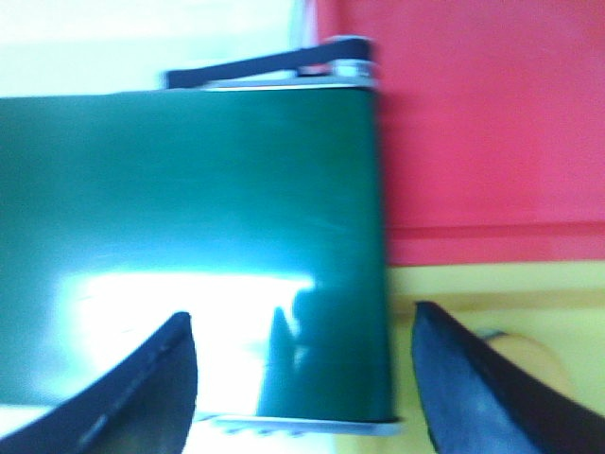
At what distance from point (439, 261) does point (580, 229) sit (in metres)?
0.083

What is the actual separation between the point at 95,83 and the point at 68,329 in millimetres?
176

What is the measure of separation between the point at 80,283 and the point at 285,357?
100mm

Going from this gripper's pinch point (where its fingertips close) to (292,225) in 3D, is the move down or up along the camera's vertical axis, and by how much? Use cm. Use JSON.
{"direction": "up", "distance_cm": 2.8}

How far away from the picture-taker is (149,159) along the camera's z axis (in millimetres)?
223

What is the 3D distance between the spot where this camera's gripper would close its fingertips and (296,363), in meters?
0.091

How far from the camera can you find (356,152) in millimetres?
217

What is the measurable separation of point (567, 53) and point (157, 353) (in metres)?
0.308

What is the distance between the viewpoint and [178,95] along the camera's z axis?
228 mm

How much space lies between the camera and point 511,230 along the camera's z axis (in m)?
0.260

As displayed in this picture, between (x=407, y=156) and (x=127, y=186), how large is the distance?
0.164 meters

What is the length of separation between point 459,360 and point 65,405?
6.9 cm

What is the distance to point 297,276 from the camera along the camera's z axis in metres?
0.209

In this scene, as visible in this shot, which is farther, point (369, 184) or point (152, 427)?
point (369, 184)

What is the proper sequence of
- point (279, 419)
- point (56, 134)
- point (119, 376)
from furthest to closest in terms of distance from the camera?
point (56, 134) > point (279, 419) > point (119, 376)

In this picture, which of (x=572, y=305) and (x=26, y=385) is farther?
(x=572, y=305)

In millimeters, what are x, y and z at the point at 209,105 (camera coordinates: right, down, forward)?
(-44, -54, 226)

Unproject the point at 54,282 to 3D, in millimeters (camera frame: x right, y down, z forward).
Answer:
(-113, 30, 216)

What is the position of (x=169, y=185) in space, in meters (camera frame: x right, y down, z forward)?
(-0.061, -0.014, 0.220)

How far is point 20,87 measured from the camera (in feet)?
1.040

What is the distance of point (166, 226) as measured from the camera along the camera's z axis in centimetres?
21.7

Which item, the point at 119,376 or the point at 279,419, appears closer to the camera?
the point at 119,376

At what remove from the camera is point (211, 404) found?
201mm

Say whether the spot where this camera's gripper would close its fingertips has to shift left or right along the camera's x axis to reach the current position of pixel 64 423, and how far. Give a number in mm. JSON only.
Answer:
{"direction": "left", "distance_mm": 38}

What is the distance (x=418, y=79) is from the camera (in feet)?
0.970

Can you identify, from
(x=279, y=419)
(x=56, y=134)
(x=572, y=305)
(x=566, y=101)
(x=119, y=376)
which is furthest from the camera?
(x=566, y=101)

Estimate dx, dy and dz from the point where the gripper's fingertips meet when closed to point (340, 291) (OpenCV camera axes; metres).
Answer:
(0.015, 0.002, 0.090)
